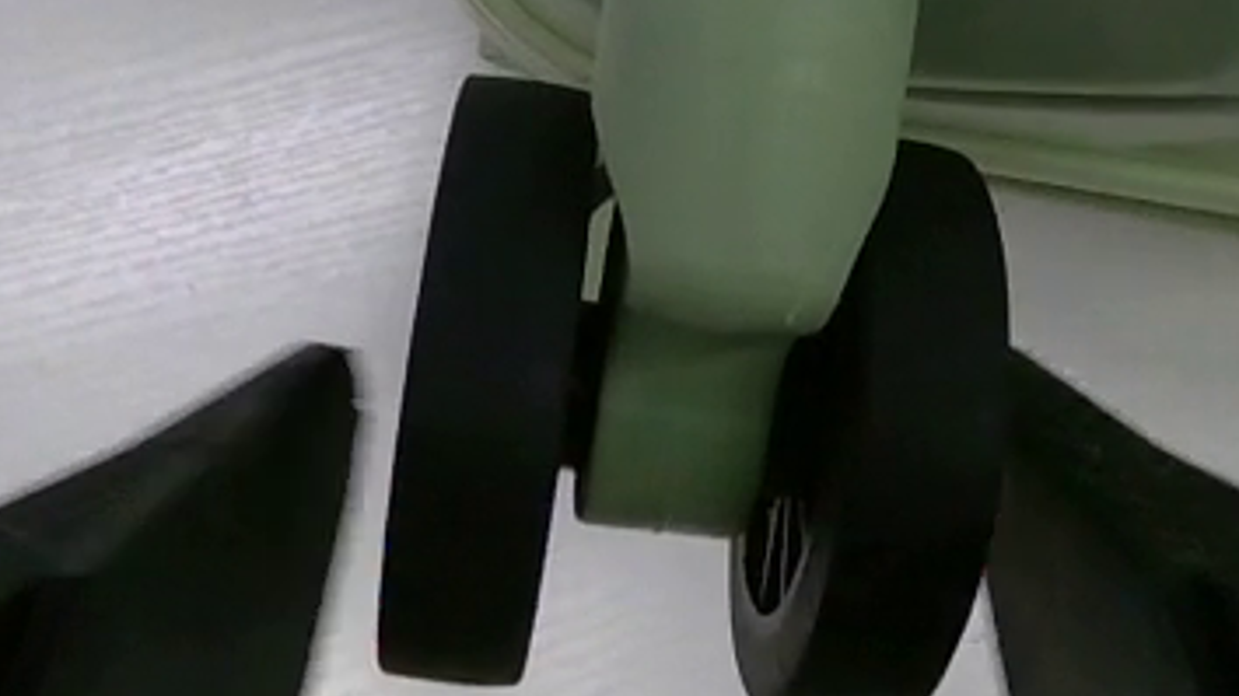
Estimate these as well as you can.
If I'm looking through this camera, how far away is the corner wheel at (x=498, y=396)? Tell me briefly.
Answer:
The camera sees the corner wheel at (x=498, y=396) at a depth of 11 centimeters.
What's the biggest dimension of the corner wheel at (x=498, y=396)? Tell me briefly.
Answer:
The true length of the corner wheel at (x=498, y=396), not its pixel size, is 5 centimeters.
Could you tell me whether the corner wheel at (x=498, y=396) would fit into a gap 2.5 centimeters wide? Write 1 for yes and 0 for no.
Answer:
1
